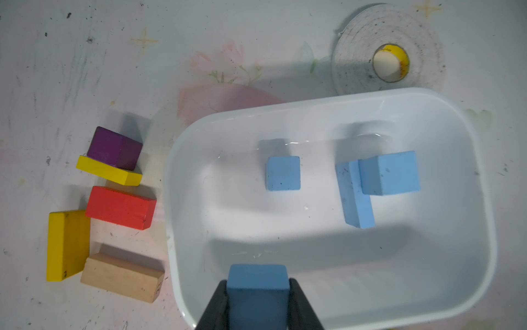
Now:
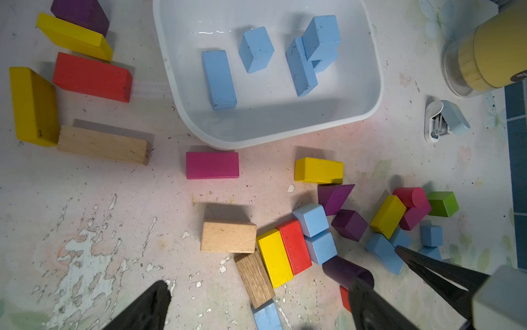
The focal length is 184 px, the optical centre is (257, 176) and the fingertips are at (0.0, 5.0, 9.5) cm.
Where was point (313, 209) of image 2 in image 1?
out of view
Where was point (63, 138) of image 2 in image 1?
[86, 271]
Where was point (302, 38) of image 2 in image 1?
[358, 163]
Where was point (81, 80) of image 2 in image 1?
[108, 213]
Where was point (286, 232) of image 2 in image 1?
out of view
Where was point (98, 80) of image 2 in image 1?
[121, 213]
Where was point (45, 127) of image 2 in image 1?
[72, 262]
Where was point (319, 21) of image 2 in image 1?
[386, 162]
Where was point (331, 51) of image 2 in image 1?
[404, 191]
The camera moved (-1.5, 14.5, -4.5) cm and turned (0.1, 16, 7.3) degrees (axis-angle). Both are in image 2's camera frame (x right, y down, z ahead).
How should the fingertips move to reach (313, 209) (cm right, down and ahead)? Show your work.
In image 1: out of view, so can't triangulate
Depth ≈ 23.0 cm
Right of the camera ≈ 7.0 cm
Down from the camera ≈ 3.9 cm
From the fingertips = (right, down, depth) − fingertips = (7.0, 3.9, 23.0) − (0.0, 5.0, 9.5) = (7.0, -1.1, 13.5) cm
Between the fingers? no
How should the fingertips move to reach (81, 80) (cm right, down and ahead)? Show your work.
In image 1: (108, 213)
Lens distortion: small
With the camera's turn undone = (108, 213) rotated by (-0.1, -16, -7.3) degrees = (4, 255)
Shift in y = 255 − 80 = 175 px
Pixels from centre = 255 − 176 = 79 px
Depth = (focal length × move down − pixels from centre × move ahead) ÷ shift = (184 × 14.5 − 79 × (-4.5)) ÷ 175 = (2668 − (-355.5)) ÷ 175 = 3023.5 ÷ 175 = 17.3 cm
Right of the camera ≈ -16.5 cm
Down from the camera ≈ -8.5 cm
From the fingertips = (right, down, depth) − fingertips = (-16.5, -8.5, 17.3) − (0.0, 5.0, 9.5) = (-16.5, -13.5, 7.8) cm
Between the fingers? no
